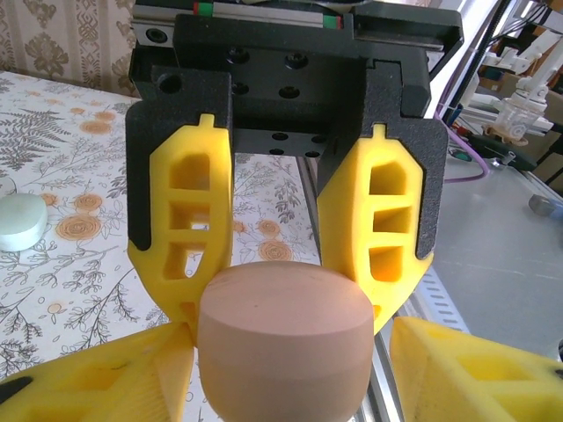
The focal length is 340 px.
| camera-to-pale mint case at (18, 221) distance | 29.6 cm |
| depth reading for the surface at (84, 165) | 42.0 cm |
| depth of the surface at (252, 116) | 12.5 cm |
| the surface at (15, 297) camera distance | 26.8 cm |
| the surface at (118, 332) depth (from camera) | 26.7 cm |
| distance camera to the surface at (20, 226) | 29.3 cm |
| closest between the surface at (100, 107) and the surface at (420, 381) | the surface at (420, 381) |
